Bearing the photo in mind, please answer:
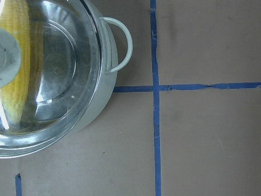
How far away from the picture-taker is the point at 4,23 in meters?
0.409

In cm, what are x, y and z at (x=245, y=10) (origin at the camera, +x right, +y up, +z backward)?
(19.3, 14.8, -46.6)

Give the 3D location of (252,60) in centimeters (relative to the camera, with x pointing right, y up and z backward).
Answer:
(20.7, 6.4, -46.7)

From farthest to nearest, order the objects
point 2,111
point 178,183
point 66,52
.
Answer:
point 178,183 > point 66,52 > point 2,111

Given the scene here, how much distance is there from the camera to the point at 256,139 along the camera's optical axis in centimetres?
47.0

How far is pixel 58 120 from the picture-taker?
0.378 m

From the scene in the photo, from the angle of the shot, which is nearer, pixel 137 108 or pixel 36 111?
pixel 36 111

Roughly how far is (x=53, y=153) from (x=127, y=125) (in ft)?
0.453

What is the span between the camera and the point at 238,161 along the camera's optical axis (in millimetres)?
475

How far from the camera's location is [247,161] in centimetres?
47.3

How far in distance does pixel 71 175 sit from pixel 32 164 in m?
0.071

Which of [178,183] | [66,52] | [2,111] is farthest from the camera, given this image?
[178,183]

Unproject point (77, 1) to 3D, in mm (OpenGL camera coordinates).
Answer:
(-65, 119, -364)

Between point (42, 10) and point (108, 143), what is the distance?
0.772 feet

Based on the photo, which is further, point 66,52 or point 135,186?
point 135,186

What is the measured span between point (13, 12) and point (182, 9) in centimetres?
25.7

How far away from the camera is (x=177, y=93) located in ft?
1.582

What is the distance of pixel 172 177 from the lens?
0.487 meters

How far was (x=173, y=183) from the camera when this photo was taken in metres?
0.487

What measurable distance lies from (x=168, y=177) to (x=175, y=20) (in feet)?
0.885

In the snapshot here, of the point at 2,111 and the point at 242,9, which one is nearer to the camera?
the point at 2,111

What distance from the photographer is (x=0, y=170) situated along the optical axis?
20.44 inches

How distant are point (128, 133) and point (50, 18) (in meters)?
0.220
